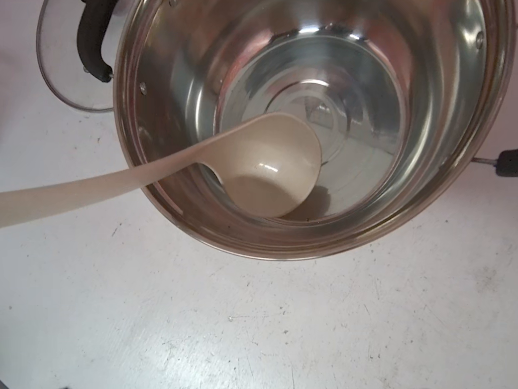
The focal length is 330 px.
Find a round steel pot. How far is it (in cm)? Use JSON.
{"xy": [351, 27], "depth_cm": 31.3}
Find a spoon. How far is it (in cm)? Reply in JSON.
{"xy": [264, 160], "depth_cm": 27.1}
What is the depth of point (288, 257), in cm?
20.4
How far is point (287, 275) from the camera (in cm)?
32.1
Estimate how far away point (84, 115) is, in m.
0.42
